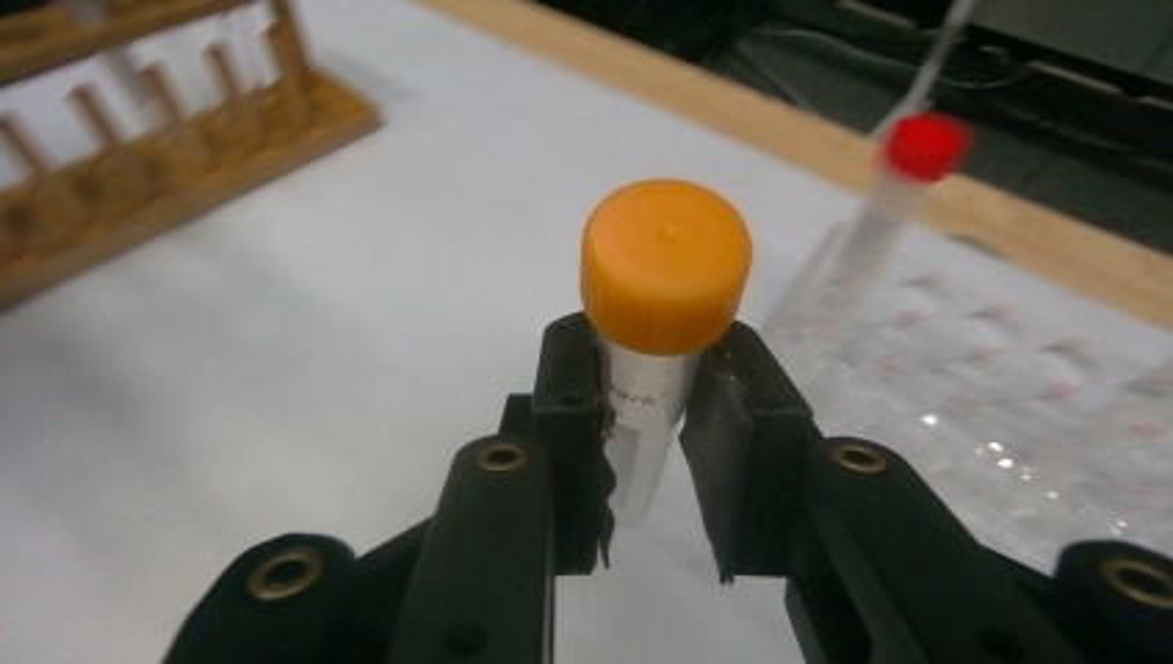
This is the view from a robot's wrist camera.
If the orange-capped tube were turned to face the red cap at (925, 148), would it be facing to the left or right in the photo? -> Right
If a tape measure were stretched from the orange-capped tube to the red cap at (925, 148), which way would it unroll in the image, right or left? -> Right
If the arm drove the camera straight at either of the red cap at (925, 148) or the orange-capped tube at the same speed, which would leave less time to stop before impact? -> The orange-capped tube
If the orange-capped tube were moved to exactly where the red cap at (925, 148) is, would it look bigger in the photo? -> No
